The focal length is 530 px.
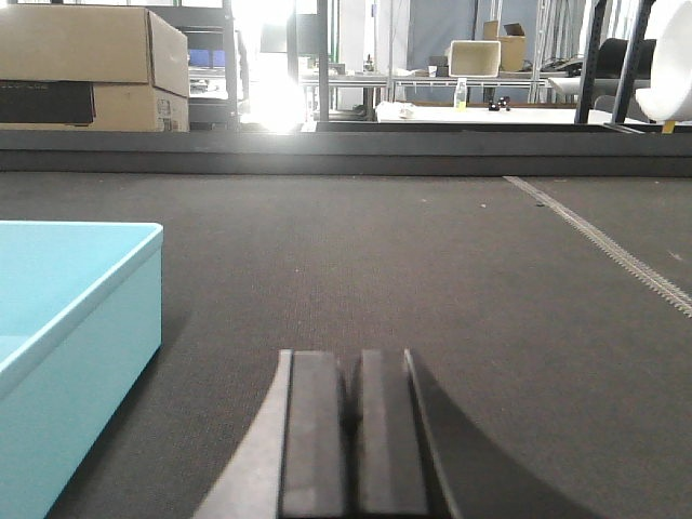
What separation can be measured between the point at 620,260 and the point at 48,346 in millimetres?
588

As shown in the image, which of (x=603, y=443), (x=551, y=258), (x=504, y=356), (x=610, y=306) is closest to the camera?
(x=603, y=443)

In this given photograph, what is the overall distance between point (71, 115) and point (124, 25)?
0.629 feet

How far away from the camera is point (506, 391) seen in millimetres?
384

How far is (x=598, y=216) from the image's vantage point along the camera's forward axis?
777 millimetres

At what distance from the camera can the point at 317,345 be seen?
17.40 inches

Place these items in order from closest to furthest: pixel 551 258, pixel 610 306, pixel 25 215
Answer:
pixel 610 306 → pixel 551 258 → pixel 25 215

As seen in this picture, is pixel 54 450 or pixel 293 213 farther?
pixel 293 213

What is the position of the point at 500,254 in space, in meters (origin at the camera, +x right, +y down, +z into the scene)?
(0.185, 0.012, 0.635)

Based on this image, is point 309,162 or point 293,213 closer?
point 293,213

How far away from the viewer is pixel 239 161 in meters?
1.001

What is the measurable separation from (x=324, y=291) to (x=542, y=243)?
0.303 m

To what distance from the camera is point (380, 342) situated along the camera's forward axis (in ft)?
1.463

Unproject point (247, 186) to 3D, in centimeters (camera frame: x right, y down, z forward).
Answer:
(-16.8, -10.0, 92.8)

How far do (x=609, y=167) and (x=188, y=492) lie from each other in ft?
3.145

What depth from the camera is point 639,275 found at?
58.0 centimetres

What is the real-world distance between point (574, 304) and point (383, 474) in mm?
486

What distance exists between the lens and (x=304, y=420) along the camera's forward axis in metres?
0.090

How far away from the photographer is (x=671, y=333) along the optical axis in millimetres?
463

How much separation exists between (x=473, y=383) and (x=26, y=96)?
0.964 metres

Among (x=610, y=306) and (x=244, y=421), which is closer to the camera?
(x=244, y=421)

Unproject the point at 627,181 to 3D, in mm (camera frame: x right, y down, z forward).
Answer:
(516, -115, 978)

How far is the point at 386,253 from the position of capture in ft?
2.088
